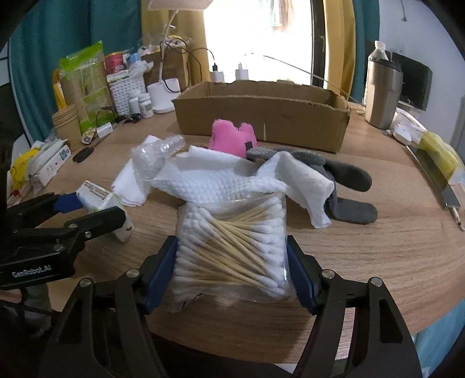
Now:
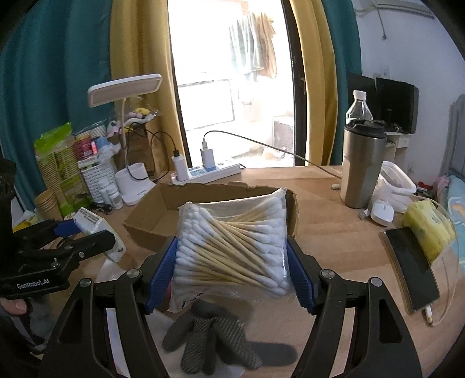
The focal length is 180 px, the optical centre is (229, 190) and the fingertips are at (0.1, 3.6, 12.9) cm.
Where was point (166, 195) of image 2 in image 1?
[209, 94]
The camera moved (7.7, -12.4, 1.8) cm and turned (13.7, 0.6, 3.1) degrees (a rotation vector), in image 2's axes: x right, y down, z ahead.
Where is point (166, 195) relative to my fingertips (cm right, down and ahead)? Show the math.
Match in image 1: (209, 94)
Lens distortion: too large to triangulate
Depth ≈ 35.3 cm
Right of the camera ≈ -13.1 cm
Down from the camera ≈ 1.1 cm
From the fingertips = (right, down, depth) − fingertips = (-13.1, 1.1, 35.3) − (0.1, 3.6, 12.9) = (-13.2, -2.5, 22.4) cm
Would closing now pinch that exact spot? no
